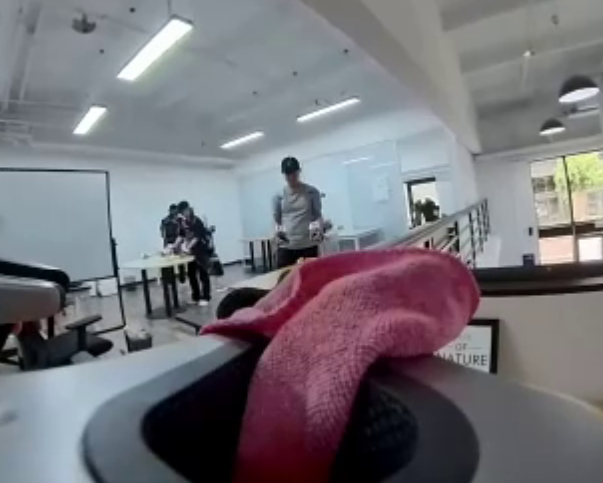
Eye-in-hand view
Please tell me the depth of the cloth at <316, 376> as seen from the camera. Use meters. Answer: 0.08
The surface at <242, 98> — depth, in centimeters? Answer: 532
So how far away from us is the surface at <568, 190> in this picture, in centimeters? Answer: 487
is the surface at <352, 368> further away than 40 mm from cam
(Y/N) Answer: Y
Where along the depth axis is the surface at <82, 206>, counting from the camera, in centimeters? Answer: 209
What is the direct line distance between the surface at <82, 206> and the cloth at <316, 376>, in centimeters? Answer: 268
